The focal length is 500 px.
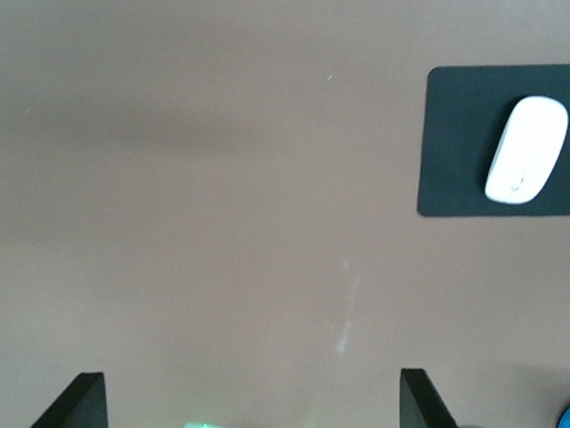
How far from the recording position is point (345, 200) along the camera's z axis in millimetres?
533

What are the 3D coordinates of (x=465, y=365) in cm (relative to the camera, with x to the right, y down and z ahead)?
(22.9, 19.2, 63.4)

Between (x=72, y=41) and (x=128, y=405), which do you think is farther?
(x=128, y=405)

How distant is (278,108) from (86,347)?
1.325 feet

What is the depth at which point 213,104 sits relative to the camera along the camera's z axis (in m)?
0.488

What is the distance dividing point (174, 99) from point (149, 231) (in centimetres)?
15.7

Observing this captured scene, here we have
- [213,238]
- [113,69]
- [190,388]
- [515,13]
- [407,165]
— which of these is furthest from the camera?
[190,388]

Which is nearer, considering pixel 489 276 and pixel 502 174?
pixel 502 174

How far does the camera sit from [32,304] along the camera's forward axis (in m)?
0.615

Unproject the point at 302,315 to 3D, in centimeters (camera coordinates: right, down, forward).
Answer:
(2.2, 12.2, 60.7)

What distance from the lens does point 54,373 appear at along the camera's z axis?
2.196 feet

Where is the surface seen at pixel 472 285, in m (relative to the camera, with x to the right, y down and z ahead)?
(0.217, 0.082, 0.577)

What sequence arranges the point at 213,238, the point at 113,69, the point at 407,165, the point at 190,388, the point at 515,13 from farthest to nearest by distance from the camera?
the point at 190,388 → the point at 213,238 → the point at 407,165 → the point at 113,69 → the point at 515,13

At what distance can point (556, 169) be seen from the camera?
0.507m

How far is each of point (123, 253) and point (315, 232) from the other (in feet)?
0.730

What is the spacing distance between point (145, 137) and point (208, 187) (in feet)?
0.271

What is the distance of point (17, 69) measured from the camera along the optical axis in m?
0.479

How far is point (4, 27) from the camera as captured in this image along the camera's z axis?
46.1cm

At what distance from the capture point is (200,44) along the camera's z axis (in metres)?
0.462

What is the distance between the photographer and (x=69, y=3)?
0.448m

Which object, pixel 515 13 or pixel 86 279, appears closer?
pixel 515 13

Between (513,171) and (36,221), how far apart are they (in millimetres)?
515

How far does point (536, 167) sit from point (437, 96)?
4.77 inches
